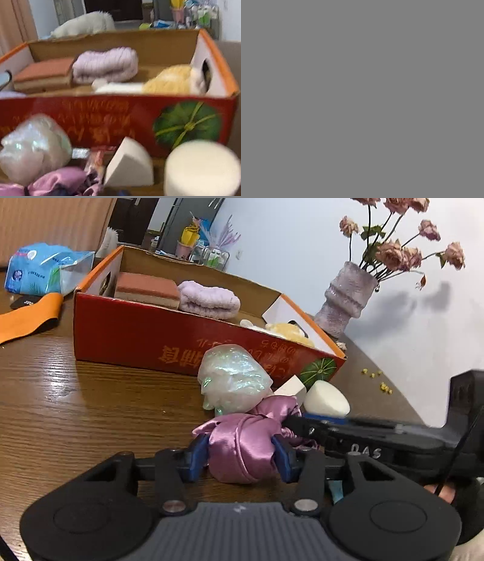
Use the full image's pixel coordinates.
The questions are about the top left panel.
1. Is the camera closer to the spot at pixel (74, 26) than to the white sponge cylinder near (202, 174)? (Y/N)
N
2. Measure how much further back the spot at pixel (98, 132) is relative to the spot at pixel (56, 188). (Unit: m) A rough figure will do.
Around 0.08 metres deeper.
3. Which is closer: the spot at pixel (129, 117), the spot at pixel (56, 61)?
It's the spot at pixel (129, 117).
4. Is the spot at pixel (49, 82) more than 0.5 metres from where the picture was taken? (Y/N)
N
5. From this vantage point, how far off is the spot at pixel (158, 106), in m? A rough figure will do.
I'd estimate 0.18 metres.
6. Not the pixel distance, the real one: how far is the white sponge cylinder near (202, 174) from the spot at pixel (129, 117), in m? A rough figure will do.
My estimate is 0.07 metres.
